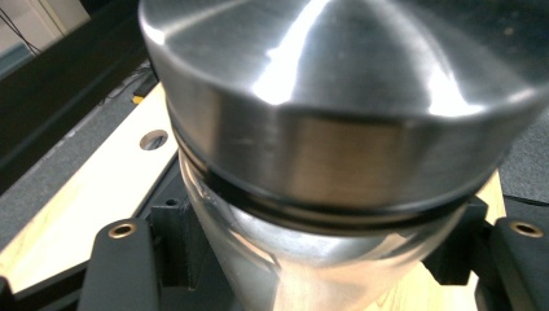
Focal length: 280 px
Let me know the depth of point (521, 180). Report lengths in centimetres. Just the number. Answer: 113.3
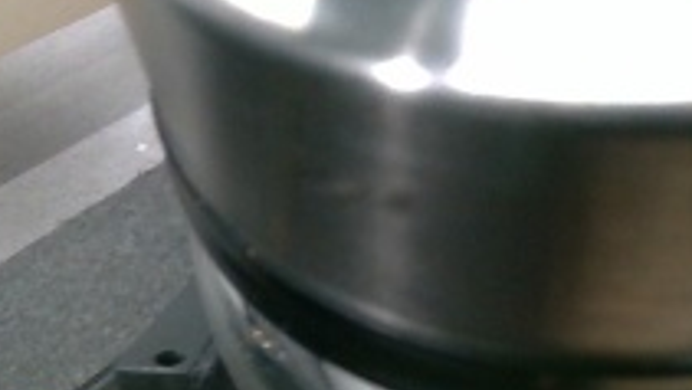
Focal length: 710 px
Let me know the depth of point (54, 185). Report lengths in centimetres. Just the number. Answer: 162.1
